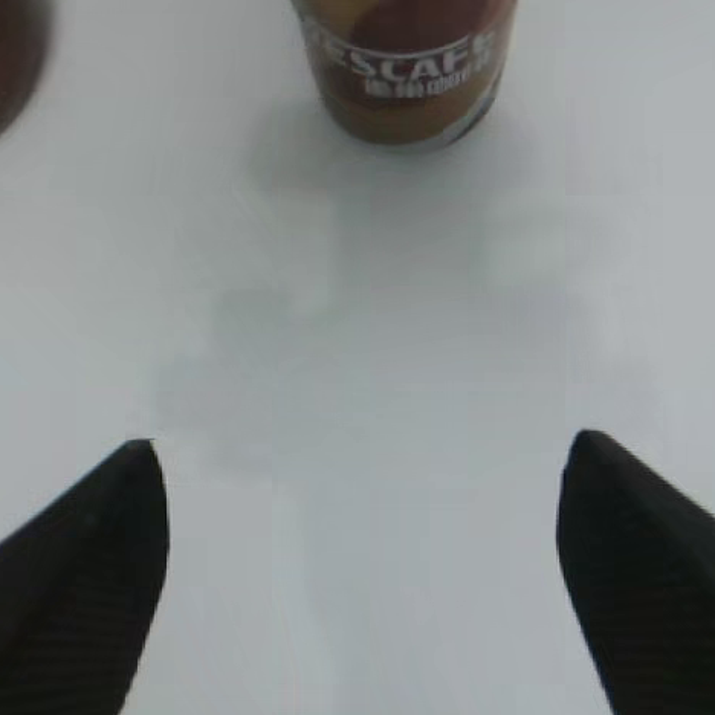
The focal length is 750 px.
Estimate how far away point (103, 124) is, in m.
0.245
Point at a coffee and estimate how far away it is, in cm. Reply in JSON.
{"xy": [408, 69], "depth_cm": 17.8}
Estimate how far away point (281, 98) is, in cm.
24.1
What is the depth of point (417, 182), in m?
0.234
